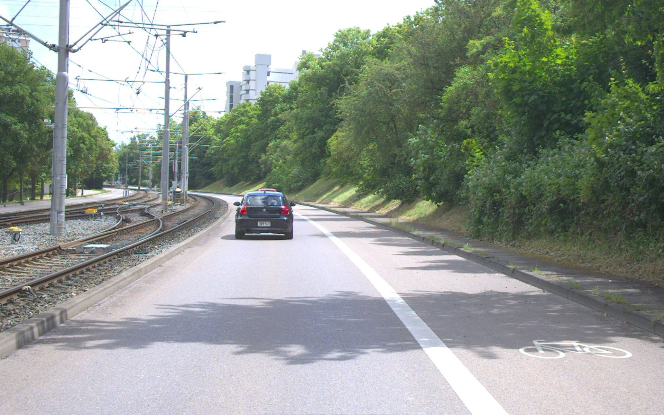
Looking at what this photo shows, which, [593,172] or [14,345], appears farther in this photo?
[593,172]

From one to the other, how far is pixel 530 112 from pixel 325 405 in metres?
21.6

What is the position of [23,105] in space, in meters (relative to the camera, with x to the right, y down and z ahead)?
(-19.70, -6.22, 76.21)

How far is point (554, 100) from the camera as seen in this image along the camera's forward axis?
93.8 ft

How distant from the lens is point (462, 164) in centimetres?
3898

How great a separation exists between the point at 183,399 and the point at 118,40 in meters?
27.8

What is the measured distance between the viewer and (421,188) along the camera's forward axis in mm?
56437

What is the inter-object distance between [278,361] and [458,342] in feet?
7.06

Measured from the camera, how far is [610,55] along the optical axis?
27260 millimetres

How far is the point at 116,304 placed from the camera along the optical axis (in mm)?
15169

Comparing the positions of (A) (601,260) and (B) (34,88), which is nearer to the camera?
(A) (601,260)

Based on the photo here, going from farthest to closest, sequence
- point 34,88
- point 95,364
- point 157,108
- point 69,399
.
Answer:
1. point 34,88
2. point 157,108
3. point 95,364
4. point 69,399

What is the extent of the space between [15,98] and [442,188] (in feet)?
141

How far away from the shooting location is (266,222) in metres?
33.6

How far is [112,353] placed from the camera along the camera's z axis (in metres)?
10.9

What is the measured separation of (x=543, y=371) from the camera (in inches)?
396

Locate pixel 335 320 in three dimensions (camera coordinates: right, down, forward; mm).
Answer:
(73, 1360, 13870)

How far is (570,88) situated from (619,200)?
8853 mm

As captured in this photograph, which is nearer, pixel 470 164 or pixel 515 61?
pixel 515 61

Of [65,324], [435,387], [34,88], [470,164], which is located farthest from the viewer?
[34,88]

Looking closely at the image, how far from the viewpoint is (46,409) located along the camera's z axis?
8161 millimetres

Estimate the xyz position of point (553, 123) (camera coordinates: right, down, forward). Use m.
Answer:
(5.49, -1.93, 29.06)

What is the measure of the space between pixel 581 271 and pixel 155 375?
11.6 metres
